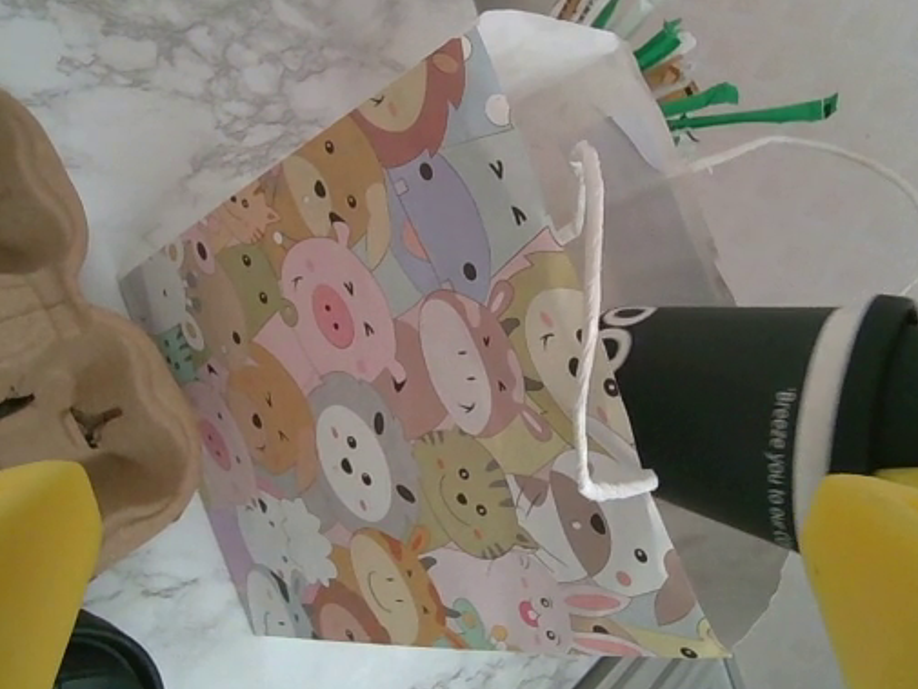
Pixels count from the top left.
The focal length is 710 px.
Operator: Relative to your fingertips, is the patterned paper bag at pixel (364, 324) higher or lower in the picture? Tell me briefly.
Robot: The patterned paper bag at pixel (364, 324) is higher in the picture.
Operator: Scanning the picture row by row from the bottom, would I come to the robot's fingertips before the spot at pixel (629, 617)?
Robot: No.
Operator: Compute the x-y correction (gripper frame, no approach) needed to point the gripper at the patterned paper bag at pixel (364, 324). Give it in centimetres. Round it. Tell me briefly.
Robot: Shift 3 cm left and 8 cm down.
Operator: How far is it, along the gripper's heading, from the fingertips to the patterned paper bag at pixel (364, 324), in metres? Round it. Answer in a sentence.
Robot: The fingertips would draw level with the patterned paper bag at pixel (364, 324) after a forward move of 0.16 m.
